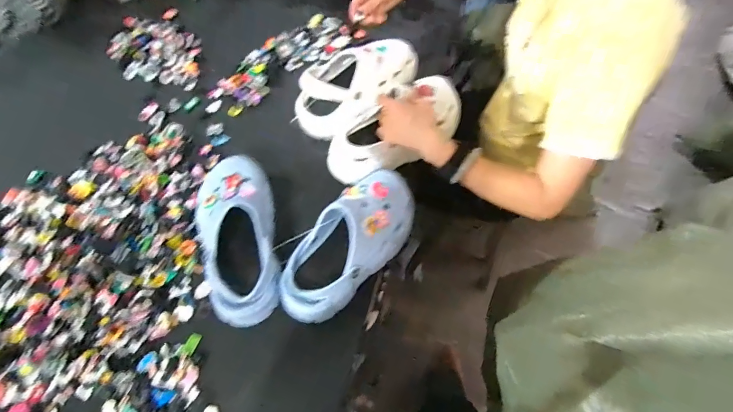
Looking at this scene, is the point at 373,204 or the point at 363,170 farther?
the point at 363,170

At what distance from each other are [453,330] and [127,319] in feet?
3.734

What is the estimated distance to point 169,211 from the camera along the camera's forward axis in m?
0.640

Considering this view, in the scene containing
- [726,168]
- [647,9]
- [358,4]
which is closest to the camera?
[647,9]

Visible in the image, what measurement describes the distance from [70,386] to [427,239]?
1.144 meters

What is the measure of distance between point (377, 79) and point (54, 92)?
0.912m

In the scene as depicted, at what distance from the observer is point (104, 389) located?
53.2 centimetres

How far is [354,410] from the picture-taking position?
3.943ft

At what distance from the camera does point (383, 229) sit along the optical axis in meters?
0.567

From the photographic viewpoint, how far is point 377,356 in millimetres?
1443

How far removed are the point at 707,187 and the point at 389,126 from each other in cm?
138.6

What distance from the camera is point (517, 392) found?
1.924 ft

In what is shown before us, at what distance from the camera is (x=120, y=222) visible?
621 millimetres

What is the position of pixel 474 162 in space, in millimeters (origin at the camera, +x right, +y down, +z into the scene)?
(166, -67, 578)

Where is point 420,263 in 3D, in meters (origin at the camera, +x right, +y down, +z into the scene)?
(0.212, 0.225, 1.473)

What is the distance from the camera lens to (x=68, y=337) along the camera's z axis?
557 millimetres

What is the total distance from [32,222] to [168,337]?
337mm

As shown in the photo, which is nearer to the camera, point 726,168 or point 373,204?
point 373,204

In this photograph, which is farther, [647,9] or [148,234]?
[148,234]

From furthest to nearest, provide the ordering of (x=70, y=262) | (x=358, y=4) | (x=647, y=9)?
(x=358, y=4) > (x=70, y=262) > (x=647, y=9)

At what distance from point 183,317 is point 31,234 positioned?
12.63 inches

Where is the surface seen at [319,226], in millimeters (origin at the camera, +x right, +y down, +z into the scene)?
(-67, 30, 544)

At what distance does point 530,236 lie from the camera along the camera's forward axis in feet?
5.195
